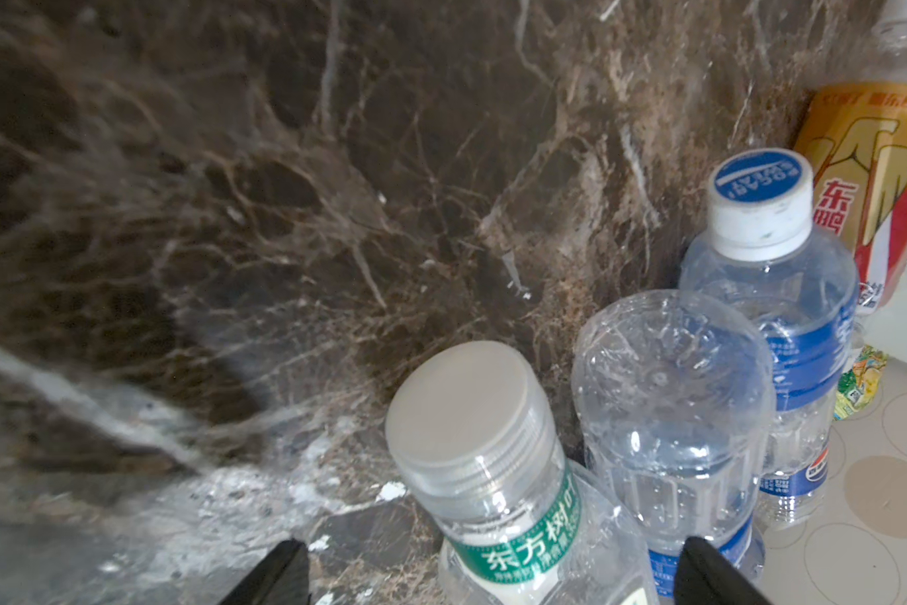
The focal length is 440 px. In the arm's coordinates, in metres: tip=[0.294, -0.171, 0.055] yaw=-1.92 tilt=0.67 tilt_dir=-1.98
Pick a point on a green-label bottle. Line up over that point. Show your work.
Green-label bottle: at (518, 552)
Where the gripper would land: (450, 523)
Offset right in the image ≈ 0.014 m
Offset up in the image ≈ -0.013 m
Image right, in the arm's axes = (cos(yaw), sin(yaw)) = (cos(-1.92), sin(-1.92)) = (-0.342, -0.940)
Image up, in the arm's axes = (-sin(yaw), cos(yaw)) = (0.940, -0.342)
Move = offset right · image right + offset up · image up = 0.014 · (-0.342, -0.940) + (-0.013) · (0.940, -0.342) = (-0.017, -0.009) m
New position = tip + move = (0.294, -0.171) + (-0.017, -0.009) = (0.277, -0.180) m
Length of the move = √((-0.017)² + (-0.009)²) = 0.019 m
Lined up already (within 0.02 m)? 0.019 < 0.02, so yes
